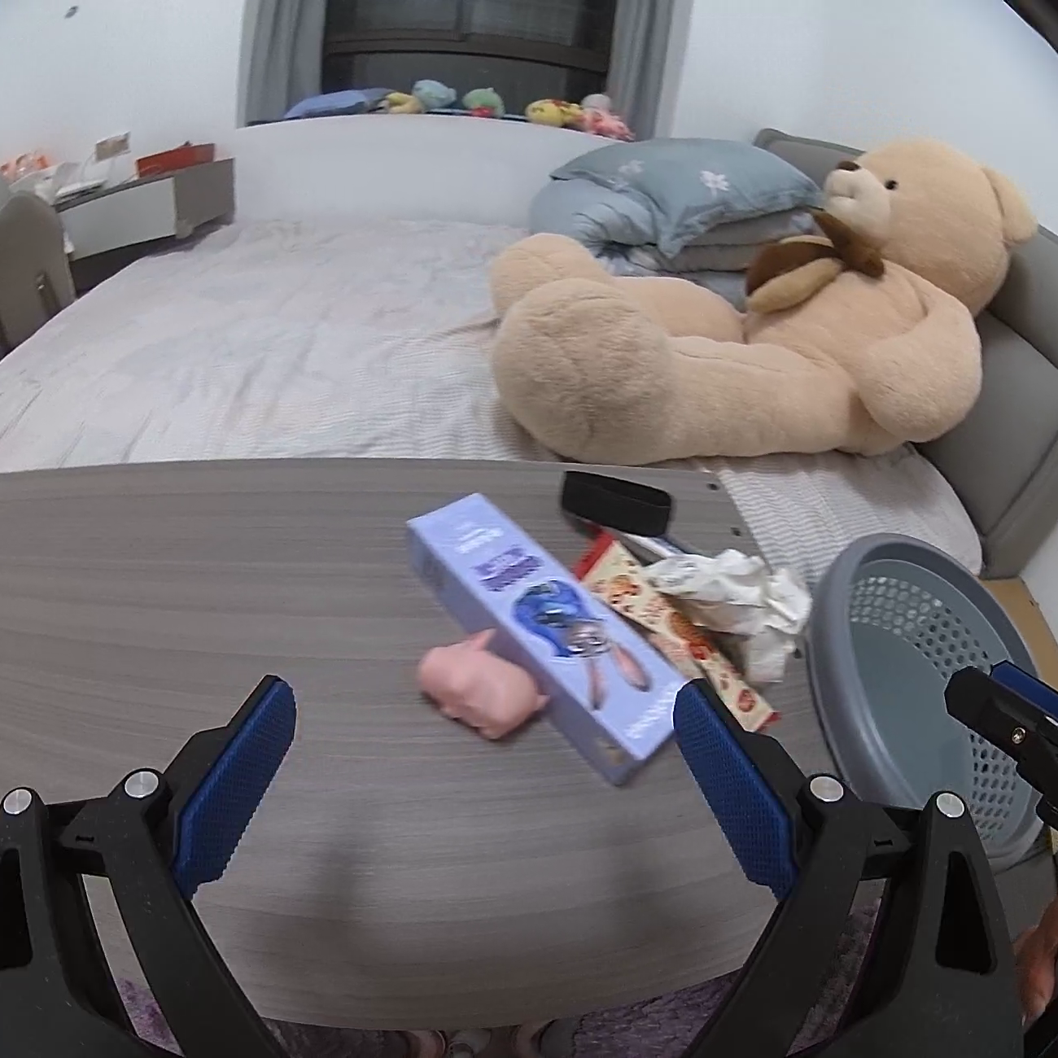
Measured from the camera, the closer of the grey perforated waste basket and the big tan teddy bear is the grey perforated waste basket.
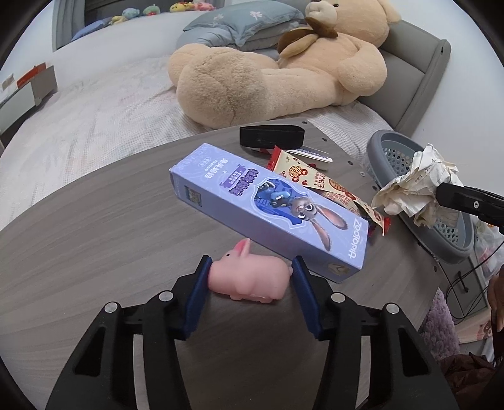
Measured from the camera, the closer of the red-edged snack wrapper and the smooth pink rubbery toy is the smooth pink rubbery toy.
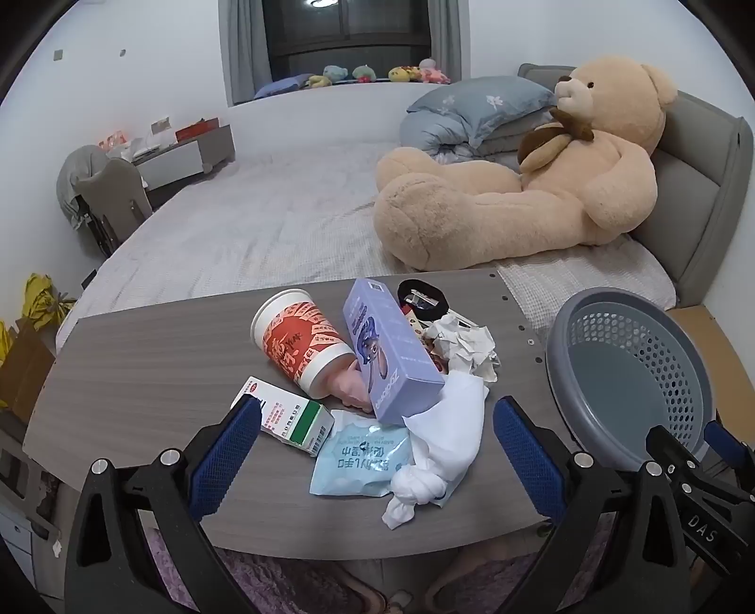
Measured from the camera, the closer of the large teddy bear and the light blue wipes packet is the light blue wipes packet.
